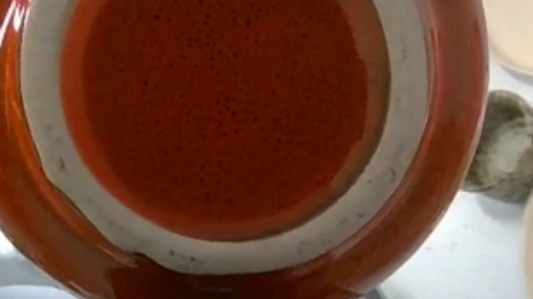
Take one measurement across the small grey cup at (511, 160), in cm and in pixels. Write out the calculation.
True span ≈ 6.6 cm
Edges: (500, 199), (528, 103)
Span in the image = sqrt((528 - 500)^2 + (199 - 103)^2) = 100 px
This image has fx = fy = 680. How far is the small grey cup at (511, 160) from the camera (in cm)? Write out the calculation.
Depth = focal length * true span / span in the image = 680 * 6.6 / 100 = 44.9 cm
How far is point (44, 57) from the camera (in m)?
0.096
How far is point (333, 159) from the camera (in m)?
0.104
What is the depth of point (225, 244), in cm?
10.4
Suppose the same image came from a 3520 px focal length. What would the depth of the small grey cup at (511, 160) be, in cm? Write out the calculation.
Depth = focal length * true span / span in the image = 3520 * 6.6 / 100 = 232.3 cm
